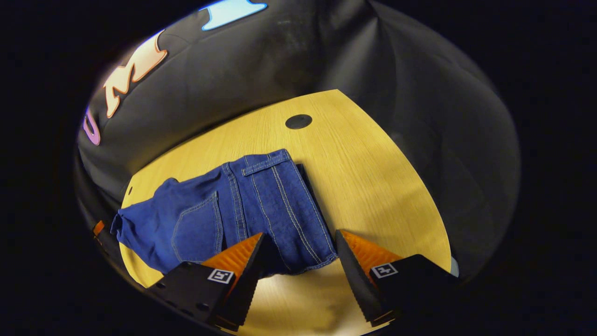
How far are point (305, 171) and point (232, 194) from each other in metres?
0.107

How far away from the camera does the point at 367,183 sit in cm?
17.7

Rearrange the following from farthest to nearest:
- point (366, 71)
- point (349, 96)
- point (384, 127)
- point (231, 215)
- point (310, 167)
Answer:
1. point (384, 127)
2. point (349, 96)
3. point (366, 71)
4. point (310, 167)
5. point (231, 215)

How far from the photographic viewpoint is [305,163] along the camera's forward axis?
0.732 ft

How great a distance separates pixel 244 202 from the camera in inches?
5.88

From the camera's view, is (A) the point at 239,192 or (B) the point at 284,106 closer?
(A) the point at 239,192

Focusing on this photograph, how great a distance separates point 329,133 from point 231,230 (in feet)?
0.743

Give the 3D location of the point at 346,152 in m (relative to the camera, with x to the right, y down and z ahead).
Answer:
(0.072, -0.033, 0.218)

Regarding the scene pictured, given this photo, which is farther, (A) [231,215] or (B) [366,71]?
(B) [366,71]

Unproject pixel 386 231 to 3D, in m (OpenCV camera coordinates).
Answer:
(0.097, 0.075, 0.133)

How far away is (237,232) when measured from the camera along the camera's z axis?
0.132m

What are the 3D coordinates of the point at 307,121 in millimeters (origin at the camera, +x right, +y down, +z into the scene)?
(17, -116, 290)

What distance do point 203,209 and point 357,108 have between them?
0.357 metres

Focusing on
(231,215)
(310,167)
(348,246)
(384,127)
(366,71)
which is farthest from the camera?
(384,127)

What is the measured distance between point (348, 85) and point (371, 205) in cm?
37.9

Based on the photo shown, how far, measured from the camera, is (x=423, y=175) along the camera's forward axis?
448mm

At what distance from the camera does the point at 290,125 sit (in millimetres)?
294

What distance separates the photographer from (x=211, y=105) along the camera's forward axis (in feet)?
1.042

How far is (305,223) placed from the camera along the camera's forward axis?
0.442 feet

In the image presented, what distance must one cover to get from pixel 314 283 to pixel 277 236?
0.238 ft

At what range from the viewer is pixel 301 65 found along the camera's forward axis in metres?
0.278

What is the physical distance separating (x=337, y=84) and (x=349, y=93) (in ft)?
0.161

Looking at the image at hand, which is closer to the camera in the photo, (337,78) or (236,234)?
(236,234)
